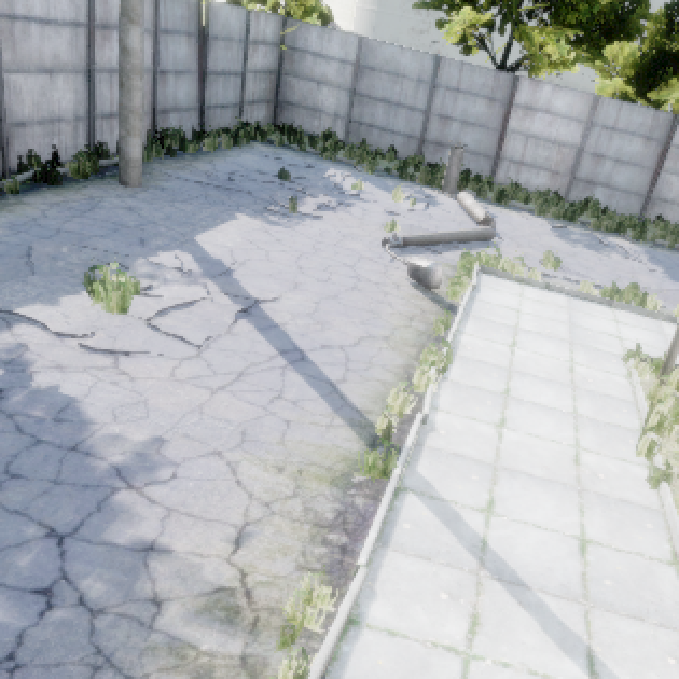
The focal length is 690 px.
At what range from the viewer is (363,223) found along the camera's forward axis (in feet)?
56.5

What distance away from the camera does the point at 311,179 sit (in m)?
20.6

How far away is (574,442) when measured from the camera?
8569 millimetres

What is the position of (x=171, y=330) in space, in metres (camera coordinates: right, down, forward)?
(-2.17, -0.05, 9.64)

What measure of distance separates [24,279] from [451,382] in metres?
6.09

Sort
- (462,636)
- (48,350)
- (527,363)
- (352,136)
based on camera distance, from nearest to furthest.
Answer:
(462,636) < (48,350) < (527,363) < (352,136)

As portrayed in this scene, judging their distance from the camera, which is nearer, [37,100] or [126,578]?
[126,578]

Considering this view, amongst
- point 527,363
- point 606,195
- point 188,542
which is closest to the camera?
point 188,542

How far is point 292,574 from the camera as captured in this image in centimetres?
566

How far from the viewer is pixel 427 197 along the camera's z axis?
71.0ft

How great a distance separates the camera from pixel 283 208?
17084 millimetres

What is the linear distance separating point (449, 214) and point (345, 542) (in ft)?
50.0

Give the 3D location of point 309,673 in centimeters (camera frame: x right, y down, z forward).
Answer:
(-20, 232, 457)

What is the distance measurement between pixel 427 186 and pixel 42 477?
1899 cm

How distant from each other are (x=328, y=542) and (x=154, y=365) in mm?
3677

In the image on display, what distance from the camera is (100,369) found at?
8.43m

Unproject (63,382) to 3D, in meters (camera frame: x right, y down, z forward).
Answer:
(-2.97, 0.53, 8.02)

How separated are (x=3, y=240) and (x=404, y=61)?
724 inches

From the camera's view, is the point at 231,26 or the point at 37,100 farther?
the point at 231,26

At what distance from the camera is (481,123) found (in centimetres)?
2620

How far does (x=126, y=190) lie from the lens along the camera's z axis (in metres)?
15.9

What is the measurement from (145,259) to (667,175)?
2038 centimetres

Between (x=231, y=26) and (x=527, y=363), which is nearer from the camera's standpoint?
(x=527, y=363)
